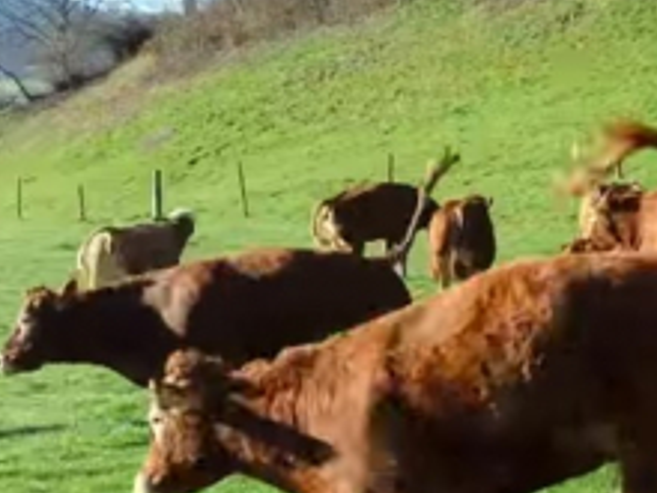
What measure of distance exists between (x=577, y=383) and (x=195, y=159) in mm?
45494

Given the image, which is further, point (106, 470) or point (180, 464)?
point (106, 470)

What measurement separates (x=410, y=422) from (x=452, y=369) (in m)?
0.28

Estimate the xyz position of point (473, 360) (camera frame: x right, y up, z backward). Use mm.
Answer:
(595, -468, -7313)

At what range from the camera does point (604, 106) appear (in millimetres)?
42099

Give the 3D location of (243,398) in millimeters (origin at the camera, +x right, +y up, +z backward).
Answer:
(-358, -654, -7722)

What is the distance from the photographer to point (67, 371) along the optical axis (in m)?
19.4

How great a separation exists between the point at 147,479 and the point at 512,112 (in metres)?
37.3

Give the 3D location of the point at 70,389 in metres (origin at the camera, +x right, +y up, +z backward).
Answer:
(-2.52, -1.42, -18.06)

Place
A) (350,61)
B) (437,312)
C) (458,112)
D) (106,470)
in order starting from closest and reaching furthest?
(437,312), (106,470), (458,112), (350,61)

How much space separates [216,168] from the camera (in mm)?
50087

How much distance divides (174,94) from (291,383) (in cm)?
5700

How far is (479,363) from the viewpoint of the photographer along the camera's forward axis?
7.30 meters

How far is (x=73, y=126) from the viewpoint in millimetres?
67375

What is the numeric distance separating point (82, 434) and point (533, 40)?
125 feet

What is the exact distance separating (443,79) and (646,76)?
29.6ft

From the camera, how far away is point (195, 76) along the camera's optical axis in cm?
6674

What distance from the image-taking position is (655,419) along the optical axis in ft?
23.8

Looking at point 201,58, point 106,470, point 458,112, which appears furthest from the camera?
point 201,58

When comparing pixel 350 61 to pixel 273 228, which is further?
pixel 350 61

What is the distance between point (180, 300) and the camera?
12.6 m

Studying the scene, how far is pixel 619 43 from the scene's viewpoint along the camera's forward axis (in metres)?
47.8
